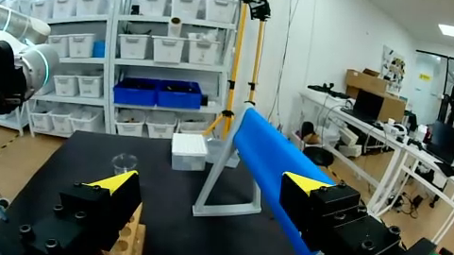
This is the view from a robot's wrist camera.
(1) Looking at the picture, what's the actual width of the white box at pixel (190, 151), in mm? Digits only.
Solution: 105
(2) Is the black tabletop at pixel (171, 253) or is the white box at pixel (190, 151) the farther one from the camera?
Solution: white box
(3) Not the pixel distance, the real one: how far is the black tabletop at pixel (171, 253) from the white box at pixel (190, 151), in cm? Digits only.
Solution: 31.3
